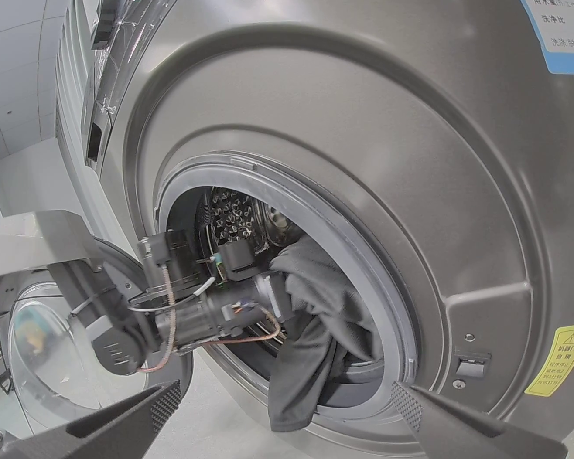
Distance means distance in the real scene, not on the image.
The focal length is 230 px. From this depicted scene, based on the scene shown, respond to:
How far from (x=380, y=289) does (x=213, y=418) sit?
759mm

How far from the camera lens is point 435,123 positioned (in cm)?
7.1

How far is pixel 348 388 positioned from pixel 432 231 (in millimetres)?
234

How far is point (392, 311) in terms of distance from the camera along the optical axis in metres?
0.112

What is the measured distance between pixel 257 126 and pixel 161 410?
0.144 m

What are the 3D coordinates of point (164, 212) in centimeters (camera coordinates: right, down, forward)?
(-12.9, -2.1, 22.4)

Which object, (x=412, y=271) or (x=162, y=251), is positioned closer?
(x=412, y=271)

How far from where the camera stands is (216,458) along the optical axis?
0.401 metres

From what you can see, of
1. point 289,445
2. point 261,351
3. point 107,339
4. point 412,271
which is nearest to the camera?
point 412,271

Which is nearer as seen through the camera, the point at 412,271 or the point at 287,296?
the point at 412,271

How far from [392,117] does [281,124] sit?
5.5 cm

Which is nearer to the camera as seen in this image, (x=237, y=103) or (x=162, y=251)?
(x=237, y=103)

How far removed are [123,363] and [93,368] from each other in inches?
10.44

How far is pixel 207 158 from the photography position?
0.150m

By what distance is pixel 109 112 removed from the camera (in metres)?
0.198

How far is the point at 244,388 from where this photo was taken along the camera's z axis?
13.96 inches

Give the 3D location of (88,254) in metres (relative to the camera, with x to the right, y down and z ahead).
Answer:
(-0.203, 0.018, 0.184)

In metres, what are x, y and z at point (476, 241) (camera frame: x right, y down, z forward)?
(0.078, 0.002, 0.077)

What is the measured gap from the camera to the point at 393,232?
0.102 meters

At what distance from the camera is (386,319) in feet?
0.376

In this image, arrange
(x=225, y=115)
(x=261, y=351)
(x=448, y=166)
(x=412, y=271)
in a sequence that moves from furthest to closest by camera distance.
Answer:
(x=261, y=351)
(x=225, y=115)
(x=412, y=271)
(x=448, y=166)

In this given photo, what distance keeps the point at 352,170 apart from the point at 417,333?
0.096 meters

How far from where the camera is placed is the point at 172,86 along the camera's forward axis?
0.142 metres
